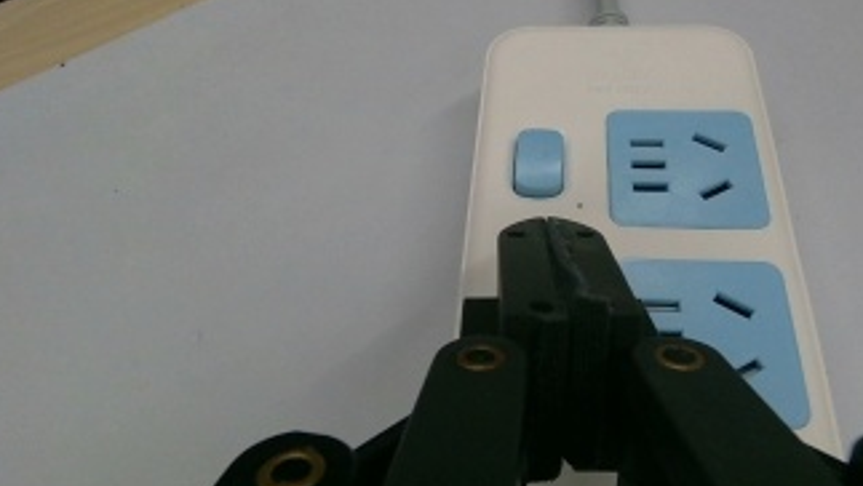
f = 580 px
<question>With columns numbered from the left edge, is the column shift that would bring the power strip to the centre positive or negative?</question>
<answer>negative</answer>
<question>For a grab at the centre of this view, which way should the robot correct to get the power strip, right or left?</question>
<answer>right</answer>
